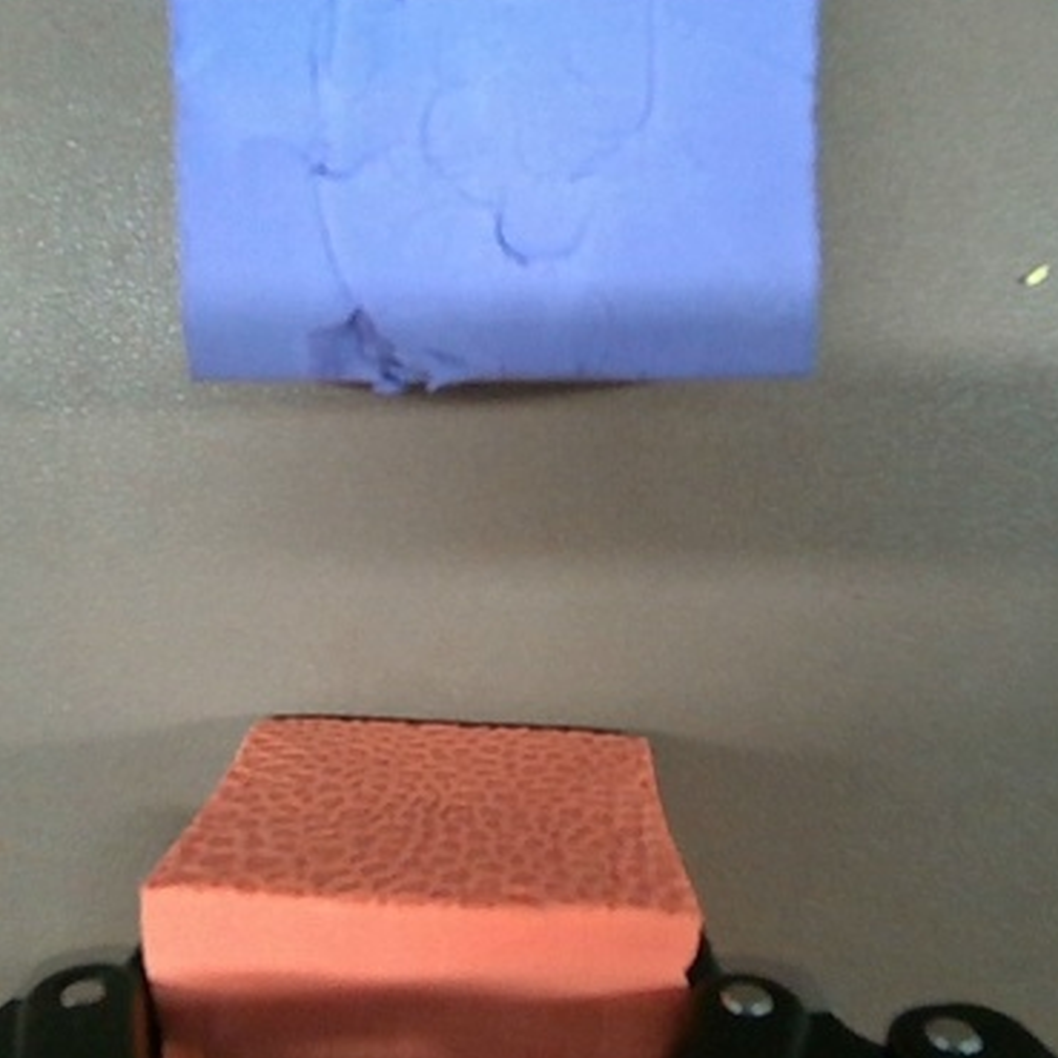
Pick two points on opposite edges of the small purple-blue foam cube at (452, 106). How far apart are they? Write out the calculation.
True size ~ 6.0 cm
Endpoints: (173, 106), (815, 106)
Size in pixels = 815 - 173 = 642 px
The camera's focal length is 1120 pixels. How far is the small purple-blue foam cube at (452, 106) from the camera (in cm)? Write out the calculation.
Distance from the camera = focal length * true size / size in pixels = 1120 * 6.0 / 642 = 10.5 cm
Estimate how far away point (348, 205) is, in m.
0.104
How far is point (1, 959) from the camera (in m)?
0.179
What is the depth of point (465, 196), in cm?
10.5
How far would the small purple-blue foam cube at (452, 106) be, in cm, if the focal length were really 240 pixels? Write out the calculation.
Distance from the camera = focal length * true size / size in pixels = 240 * 6.0 / 642 = 2.2 cm
